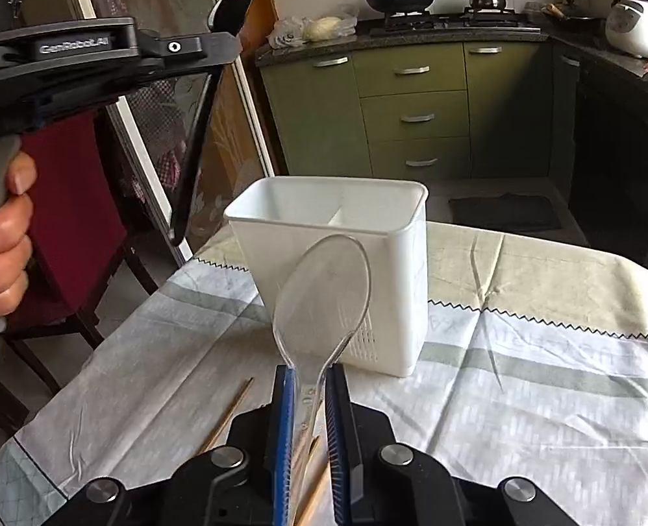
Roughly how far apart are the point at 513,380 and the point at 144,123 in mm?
973

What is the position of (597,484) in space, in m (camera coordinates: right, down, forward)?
(0.208, 0.160, 0.212)

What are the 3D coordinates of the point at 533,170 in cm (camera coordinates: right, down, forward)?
(100.8, -45.4, 170.5)

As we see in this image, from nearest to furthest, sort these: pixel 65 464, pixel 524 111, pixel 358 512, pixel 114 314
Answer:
pixel 358 512, pixel 65 464, pixel 524 111, pixel 114 314

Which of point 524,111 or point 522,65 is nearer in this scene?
point 522,65

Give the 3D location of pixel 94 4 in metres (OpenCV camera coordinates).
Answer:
(-0.507, -0.601, 0.656)

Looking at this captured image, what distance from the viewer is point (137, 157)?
83.5 centimetres

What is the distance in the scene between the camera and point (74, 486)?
287 mm

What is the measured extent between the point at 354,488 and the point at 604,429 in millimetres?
294

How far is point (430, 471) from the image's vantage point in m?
0.073

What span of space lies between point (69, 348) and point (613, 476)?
77.73 inches

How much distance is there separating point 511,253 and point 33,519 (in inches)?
23.45

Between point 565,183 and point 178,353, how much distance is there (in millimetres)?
1702

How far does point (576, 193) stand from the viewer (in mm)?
1392

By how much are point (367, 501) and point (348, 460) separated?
0.034ft

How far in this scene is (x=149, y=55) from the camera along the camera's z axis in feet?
0.484

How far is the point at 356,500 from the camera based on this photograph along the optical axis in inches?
2.75

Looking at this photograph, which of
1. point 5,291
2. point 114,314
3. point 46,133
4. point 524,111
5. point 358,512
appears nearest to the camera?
point 358,512

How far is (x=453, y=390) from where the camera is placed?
31.2 centimetres

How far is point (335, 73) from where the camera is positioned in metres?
1.567

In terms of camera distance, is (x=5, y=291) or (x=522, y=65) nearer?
(x=5, y=291)

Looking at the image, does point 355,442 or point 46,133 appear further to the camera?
point 46,133

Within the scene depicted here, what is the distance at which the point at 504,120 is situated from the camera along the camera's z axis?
61.98 inches
